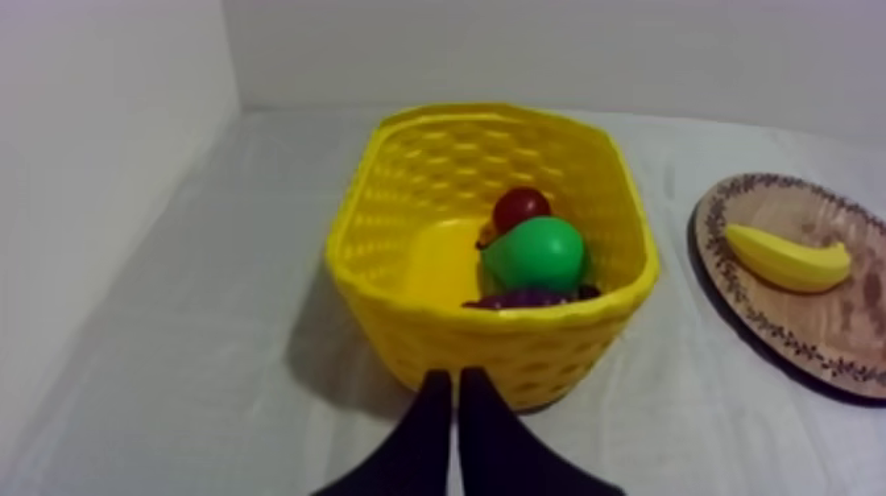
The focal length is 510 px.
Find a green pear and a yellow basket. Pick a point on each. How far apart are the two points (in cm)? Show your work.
Green pear: at (530, 253), depth ~ 33.9 cm
Yellow basket: at (528, 350), depth ~ 24.5 cm
Offset in the image plane ~ 5.0 cm
Depth offset = 33.9 - 24.5 = 9.4 cm
Distance = sqrt(offset in the image plane**2 + depth offset**2) = sqrt(5.0**2 + 9.4**2) = 10.6 cm
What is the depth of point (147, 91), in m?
0.443
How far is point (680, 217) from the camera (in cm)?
45.5
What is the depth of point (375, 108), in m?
0.644
